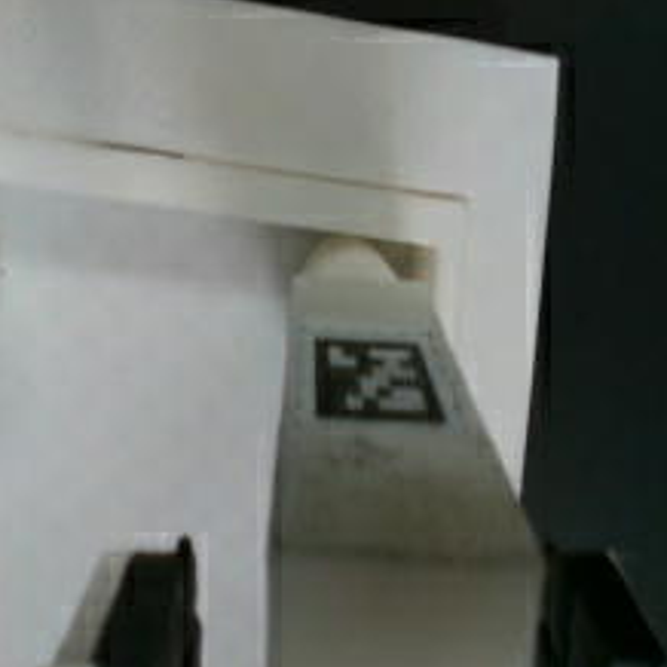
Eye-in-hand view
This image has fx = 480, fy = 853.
- How far from the camera would you say point (212, 497) is? In cm, please. Just the number.
= 15.3
- Tell me which of point (319, 123) and point (102, 432) sits nearer to the lens.
= point (319, 123)
- What is the depth value of the panel at (172, 301)? In cm, please. Just the number.
= 14.4
- Which is nearer to the camera, would you say: point (22, 607) or point (160, 145)?
= point (160, 145)
